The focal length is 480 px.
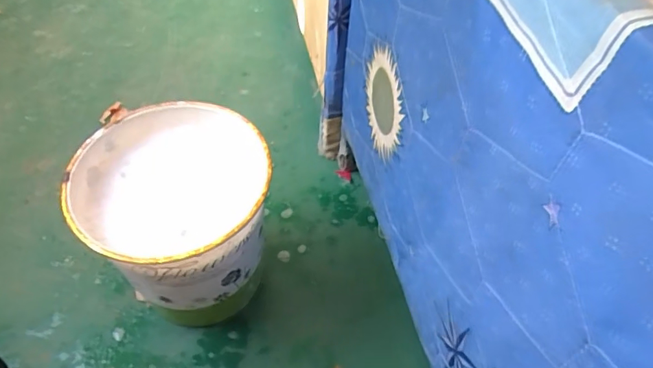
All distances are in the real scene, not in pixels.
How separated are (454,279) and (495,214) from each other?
9.7 centimetres

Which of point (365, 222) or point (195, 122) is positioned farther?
point (365, 222)

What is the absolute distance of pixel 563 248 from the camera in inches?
10.17

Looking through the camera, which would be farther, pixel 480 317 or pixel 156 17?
pixel 156 17

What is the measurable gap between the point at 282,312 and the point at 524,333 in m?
0.40

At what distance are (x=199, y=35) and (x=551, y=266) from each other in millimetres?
926

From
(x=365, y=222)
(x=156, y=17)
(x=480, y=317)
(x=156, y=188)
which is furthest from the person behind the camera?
(x=156, y=17)

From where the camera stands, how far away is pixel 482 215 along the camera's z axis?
341 mm

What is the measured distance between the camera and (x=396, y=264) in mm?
578

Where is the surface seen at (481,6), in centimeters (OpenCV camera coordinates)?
(9.3, -10.8, 30.1)

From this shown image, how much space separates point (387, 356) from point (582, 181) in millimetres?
446

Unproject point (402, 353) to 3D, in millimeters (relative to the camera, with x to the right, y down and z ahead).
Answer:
(96, 216, 620)

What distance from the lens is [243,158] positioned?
1.772ft

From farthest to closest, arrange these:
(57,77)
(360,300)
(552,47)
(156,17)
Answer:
(156,17) → (57,77) → (360,300) → (552,47)

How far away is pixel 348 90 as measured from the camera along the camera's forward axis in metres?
0.67

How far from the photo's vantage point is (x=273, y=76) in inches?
38.72

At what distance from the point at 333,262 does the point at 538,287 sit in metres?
0.44

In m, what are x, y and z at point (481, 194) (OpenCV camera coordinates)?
(0.105, 0.007, 0.337)

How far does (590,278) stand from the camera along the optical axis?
24.0cm

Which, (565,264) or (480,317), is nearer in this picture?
(565,264)

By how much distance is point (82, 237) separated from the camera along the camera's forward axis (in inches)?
18.33

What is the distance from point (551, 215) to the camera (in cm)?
26.3

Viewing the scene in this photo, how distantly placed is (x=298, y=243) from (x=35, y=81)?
650mm
